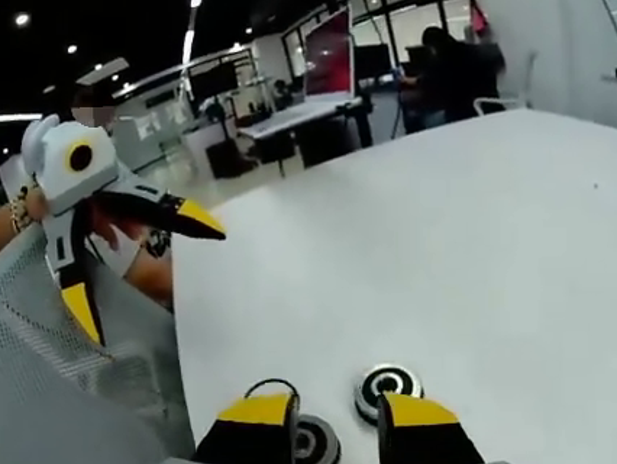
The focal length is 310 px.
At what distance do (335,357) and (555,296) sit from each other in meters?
0.20

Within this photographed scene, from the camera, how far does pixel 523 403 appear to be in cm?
13.4

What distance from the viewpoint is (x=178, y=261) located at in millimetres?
423

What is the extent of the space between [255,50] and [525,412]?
17.275 feet

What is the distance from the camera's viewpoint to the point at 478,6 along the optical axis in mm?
1573

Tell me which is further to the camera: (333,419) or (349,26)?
(349,26)

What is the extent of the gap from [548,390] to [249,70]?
5058 millimetres

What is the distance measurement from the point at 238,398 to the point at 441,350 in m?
0.15

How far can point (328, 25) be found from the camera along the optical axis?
25.66 inches

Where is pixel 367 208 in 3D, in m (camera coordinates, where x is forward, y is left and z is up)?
(0.419, -0.081, 0.033)

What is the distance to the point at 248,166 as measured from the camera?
3.45 m

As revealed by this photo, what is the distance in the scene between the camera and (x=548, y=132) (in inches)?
22.27

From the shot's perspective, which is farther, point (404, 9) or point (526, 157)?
point (404, 9)

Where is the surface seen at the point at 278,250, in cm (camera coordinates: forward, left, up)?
(37.7, 3.7, -2.2)

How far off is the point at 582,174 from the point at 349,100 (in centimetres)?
50.1

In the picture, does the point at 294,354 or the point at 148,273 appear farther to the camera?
the point at 148,273

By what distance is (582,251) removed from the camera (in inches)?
8.71

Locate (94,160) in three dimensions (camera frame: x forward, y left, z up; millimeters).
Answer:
(210, 184, 62)

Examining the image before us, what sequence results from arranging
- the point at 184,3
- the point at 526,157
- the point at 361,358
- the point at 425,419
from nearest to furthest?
the point at 425,419 → the point at 361,358 → the point at 526,157 → the point at 184,3

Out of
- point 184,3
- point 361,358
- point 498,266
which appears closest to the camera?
point 361,358

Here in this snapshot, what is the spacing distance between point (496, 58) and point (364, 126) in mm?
1768

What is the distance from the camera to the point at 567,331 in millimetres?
162

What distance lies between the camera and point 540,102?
4.734 ft
